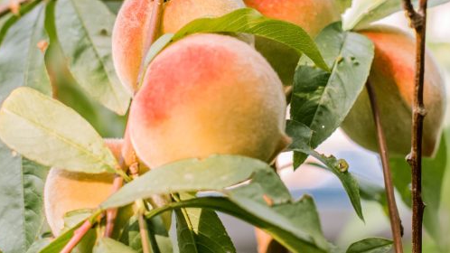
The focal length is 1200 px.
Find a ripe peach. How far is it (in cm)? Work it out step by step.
Position in the image: (207, 103)
Edges: (131, 114), (283, 94)
Span in pixels = √((283 - 131)² + (114 - 94)²) = 153 px
Physical span ≈ 6.2 cm
Depth = focal length · physical span / span in pixels = 1200 · 6.2 / 153 = 48.6 cm
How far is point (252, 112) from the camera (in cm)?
48.2
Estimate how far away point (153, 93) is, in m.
0.49
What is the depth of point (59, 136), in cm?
51.7
